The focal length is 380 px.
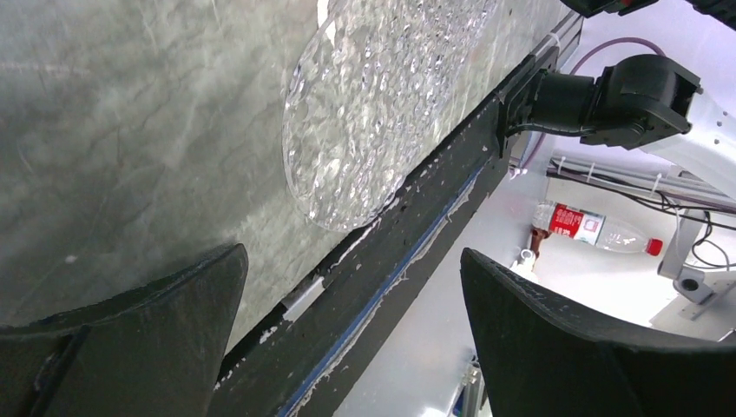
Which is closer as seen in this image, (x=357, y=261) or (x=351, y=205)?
(x=351, y=205)

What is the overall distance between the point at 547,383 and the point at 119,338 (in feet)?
0.286

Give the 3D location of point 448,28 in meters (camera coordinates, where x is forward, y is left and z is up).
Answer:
(0.248, -0.054, 0.122)

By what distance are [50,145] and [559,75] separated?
467 mm

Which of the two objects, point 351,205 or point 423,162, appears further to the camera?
point 423,162

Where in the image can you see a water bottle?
[599, 228]

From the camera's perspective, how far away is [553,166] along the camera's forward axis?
762 mm

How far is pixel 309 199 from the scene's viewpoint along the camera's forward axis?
0.183 meters

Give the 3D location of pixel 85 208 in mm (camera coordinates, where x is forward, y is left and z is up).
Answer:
(105, 80, 1)

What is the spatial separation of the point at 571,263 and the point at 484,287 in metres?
1.101

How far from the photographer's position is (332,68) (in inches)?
6.67

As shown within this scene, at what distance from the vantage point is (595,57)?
2.116 ft

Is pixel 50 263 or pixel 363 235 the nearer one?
pixel 50 263

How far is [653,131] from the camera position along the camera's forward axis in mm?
369

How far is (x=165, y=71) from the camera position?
11.2 centimetres

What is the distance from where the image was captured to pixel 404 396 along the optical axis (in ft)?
1.333

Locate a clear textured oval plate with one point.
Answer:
[373, 113]

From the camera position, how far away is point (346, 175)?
0.664 feet

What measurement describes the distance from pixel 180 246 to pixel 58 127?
5.3cm
